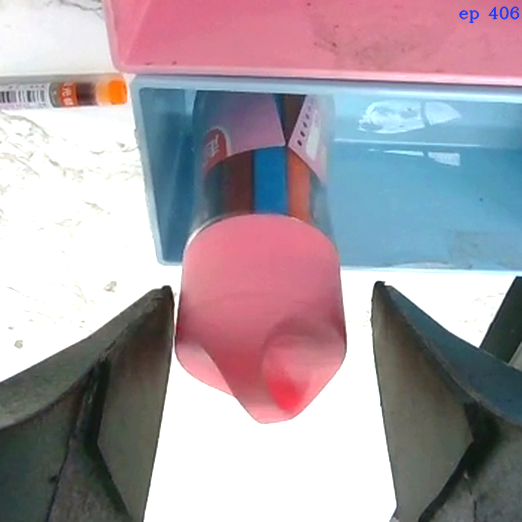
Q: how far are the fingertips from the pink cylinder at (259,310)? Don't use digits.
two centimetres

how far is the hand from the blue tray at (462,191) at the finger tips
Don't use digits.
twelve centimetres

